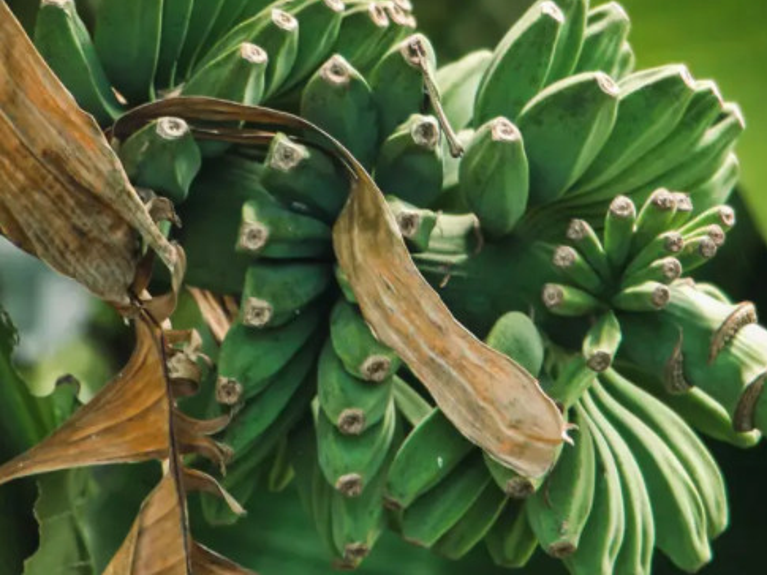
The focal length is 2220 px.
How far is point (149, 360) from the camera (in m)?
1.325
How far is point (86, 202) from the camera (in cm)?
128.3
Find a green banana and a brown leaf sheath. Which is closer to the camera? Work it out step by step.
Green banana: at (664, 488), depth ~ 148.8 cm
Brown leaf sheath: at (443, 341), depth ~ 127.6 cm
Comparison: 127.6 < 148.8
Closer: brown leaf sheath
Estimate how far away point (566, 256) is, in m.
1.409
